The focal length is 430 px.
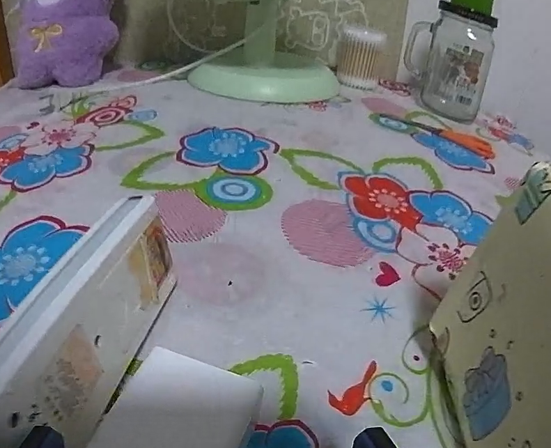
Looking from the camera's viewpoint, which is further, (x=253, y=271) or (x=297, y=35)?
(x=297, y=35)

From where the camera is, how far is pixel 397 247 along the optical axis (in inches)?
9.64

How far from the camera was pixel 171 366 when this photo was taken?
12.0 cm

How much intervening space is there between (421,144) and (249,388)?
0.334m

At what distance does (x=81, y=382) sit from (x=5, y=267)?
0.380ft

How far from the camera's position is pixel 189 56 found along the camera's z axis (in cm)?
55.7

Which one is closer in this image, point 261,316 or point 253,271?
point 261,316

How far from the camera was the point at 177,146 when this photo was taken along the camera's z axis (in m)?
0.322

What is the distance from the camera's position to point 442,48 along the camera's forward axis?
1.464 feet

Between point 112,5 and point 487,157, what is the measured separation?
17.88 inches

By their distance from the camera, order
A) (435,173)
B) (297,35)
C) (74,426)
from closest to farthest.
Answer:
(74,426), (435,173), (297,35)

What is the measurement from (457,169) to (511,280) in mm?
253

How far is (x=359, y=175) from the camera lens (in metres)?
0.314

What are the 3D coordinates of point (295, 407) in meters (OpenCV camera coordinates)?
(0.009, 0.068, 0.151)

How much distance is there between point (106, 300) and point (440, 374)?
5.58 inches

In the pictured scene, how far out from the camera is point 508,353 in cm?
12.1

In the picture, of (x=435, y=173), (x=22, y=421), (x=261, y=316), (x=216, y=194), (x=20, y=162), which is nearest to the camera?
(x=22, y=421)

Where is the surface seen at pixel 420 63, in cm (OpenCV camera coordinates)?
(21.2, -23.8, 56.9)

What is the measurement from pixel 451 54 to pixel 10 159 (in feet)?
1.512

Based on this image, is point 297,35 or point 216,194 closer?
point 216,194

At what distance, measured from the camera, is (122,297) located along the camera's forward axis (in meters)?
0.145

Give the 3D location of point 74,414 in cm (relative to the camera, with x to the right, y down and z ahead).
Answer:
(-6.2, 5.8, 11.3)

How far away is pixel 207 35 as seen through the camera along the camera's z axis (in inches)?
21.60
